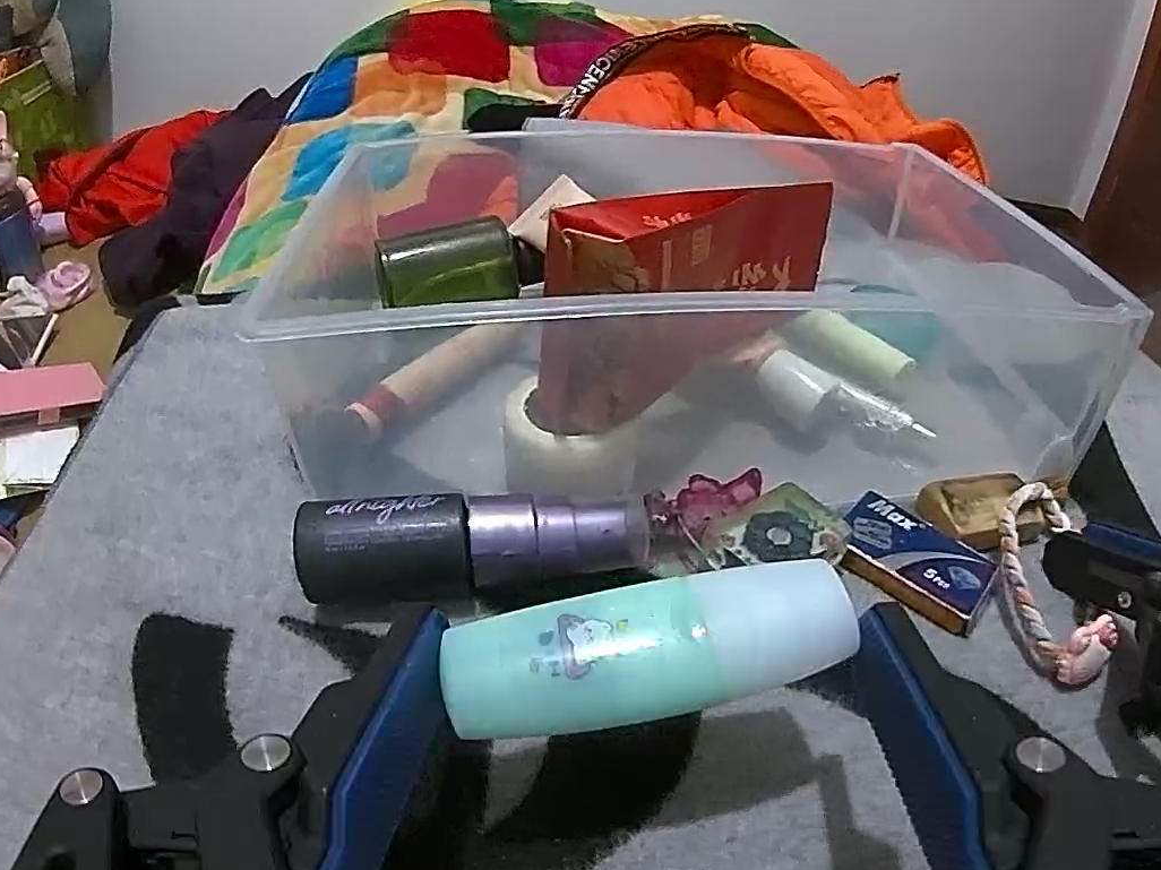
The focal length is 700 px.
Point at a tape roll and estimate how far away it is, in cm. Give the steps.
Pixel: (544, 463)
Opposite edges: (503, 434), (636, 441)
Apparent span = sqrt((636 - 503)^2 + (441 - 434)^2) = 133 px
Physical span: about 3.3 cm
Depth = focal length * physical span / apparent span = 700 * 3.3 / 133 = 17.4 cm
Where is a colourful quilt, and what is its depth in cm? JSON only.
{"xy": [419, 69], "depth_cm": 69.1}
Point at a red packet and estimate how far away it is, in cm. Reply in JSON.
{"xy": [758, 238], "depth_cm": 21.5}
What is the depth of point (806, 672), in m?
0.11
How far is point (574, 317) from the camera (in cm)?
14.6
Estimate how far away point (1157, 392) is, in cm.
29.3
